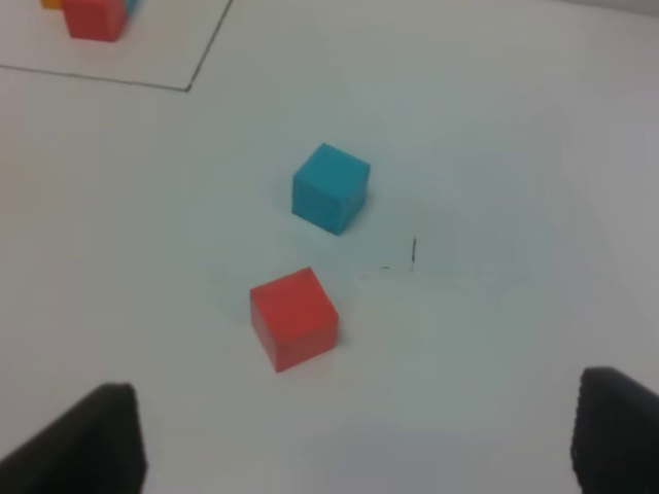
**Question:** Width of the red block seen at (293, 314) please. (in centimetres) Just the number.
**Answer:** 4.7

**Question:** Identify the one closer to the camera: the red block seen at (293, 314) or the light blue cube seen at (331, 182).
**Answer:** red block

